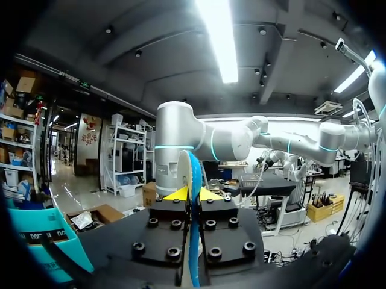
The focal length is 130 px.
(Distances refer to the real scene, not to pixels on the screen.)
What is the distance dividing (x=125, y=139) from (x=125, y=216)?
225.8 centimetres

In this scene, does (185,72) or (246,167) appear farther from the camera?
(246,167)

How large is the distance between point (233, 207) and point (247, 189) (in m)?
1.401

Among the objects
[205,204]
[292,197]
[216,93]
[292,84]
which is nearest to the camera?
[205,204]

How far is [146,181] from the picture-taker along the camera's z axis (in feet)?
12.304

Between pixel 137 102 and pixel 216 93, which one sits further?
pixel 216 93

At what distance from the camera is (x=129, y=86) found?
3267mm

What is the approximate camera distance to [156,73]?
3264mm

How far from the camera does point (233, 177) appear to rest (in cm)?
442.5

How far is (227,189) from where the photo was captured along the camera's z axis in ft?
5.615

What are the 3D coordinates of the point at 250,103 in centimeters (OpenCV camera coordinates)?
(213.0, -143.5, 433.9)

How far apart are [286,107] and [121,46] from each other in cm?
557.6

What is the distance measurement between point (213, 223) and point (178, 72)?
381.4 centimetres

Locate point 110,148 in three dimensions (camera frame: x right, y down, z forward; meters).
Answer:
(-2.234, 0.194, 2.855)

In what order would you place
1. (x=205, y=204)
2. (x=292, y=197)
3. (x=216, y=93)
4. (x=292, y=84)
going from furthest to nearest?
(x=216, y=93), (x=292, y=84), (x=292, y=197), (x=205, y=204)

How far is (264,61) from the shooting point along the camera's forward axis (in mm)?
2344

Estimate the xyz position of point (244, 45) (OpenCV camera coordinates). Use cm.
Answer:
(108.3, -206.4, 200.8)

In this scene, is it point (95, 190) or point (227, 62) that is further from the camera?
point (95, 190)

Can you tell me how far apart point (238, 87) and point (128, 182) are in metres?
4.426

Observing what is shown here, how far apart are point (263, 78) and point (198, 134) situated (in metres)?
3.727

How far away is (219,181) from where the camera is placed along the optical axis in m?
1.793

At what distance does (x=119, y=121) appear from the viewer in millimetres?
2865

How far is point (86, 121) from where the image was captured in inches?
91.54
